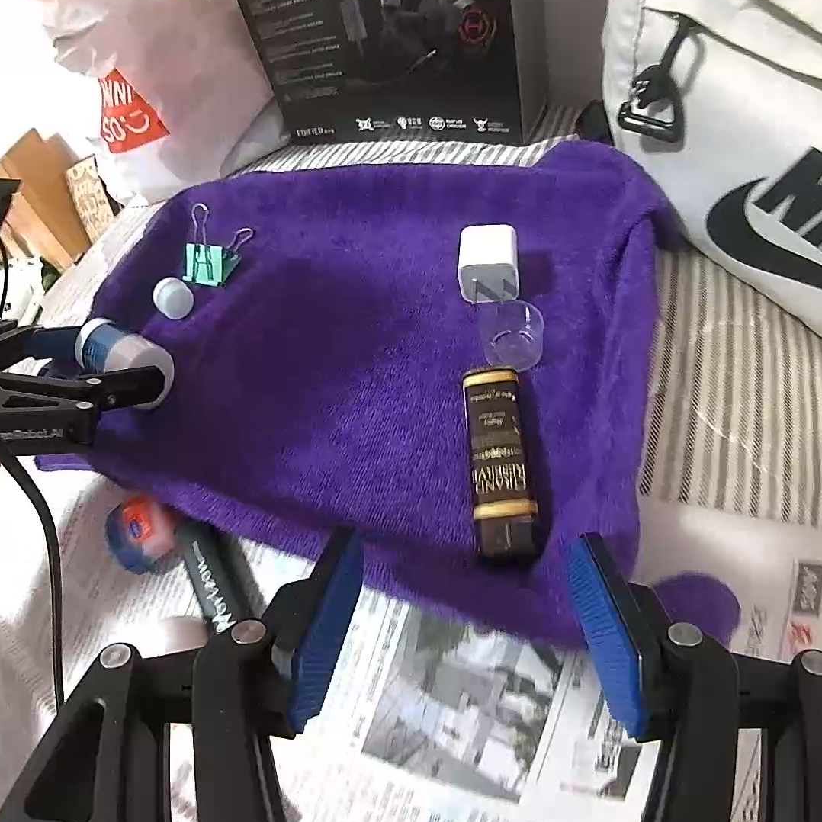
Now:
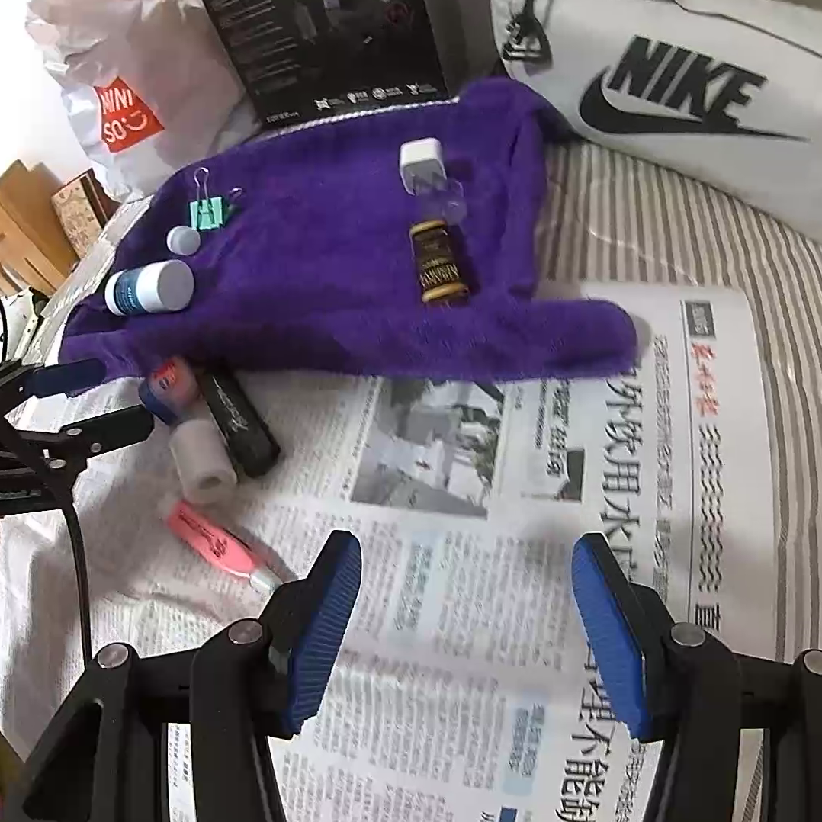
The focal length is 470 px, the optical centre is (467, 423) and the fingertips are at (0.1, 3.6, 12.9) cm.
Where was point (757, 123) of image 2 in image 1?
out of view
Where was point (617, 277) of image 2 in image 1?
[723, 501]
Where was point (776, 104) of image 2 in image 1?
out of view
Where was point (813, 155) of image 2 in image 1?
out of view
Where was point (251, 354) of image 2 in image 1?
[241, 526]
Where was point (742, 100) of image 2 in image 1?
out of view
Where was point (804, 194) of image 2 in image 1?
out of view
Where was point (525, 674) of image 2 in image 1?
out of view
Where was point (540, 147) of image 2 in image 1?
[656, 277]
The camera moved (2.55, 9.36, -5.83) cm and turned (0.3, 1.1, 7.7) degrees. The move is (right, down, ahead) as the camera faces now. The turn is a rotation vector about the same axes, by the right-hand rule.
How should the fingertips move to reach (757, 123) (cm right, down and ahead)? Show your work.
In image 1: out of view, so can't triangulate
Estimated depth: about 18.2 cm
Right of the camera: about 15.9 cm
Down from the camera: about -16.5 cm
From the fingertips = (right, down, depth) - fingertips = (15.9, -16.5, 18.2) - (0.1, 3.6, 12.9) = (15.8, -20.1, 5.3) cm
Between the fingers? no
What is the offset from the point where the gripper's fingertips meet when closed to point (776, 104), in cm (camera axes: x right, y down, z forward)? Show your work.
In image 1: out of view, so can't triangulate
Estimated depth: about 16.6 cm
Right of the camera: about 16.5 cm
Down from the camera: about -17.1 cm
From the fingertips = (right, down, depth) - fingertips = (16.5, -17.1, 16.6) - (0.1, 3.6, 12.9) = (16.4, -20.7, 3.7) cm
Between the fingers? no
